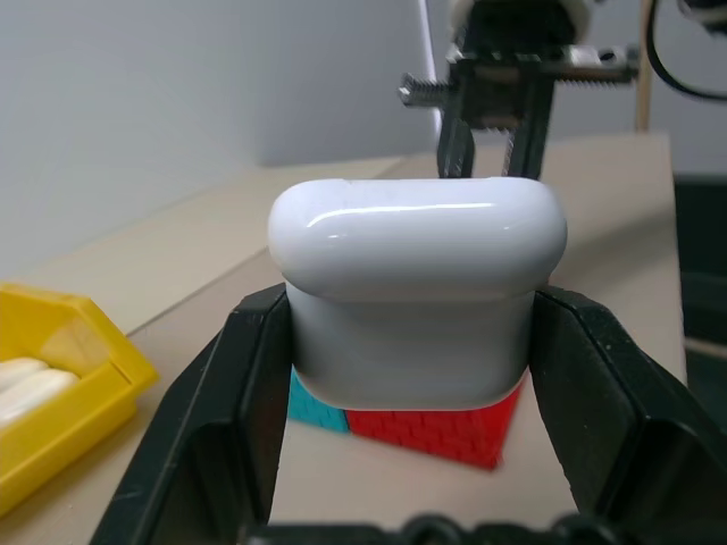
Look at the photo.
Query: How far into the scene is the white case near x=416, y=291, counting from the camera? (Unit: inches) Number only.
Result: 3.0
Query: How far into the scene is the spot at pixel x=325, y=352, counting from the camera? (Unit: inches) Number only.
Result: 3.5
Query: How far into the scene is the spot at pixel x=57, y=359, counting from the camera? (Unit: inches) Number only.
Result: 11.7
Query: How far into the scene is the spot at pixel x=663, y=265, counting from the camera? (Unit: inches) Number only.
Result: 11.8
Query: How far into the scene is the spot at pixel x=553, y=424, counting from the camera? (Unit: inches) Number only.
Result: 3.1
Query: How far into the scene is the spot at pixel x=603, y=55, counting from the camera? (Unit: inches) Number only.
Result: 6.9
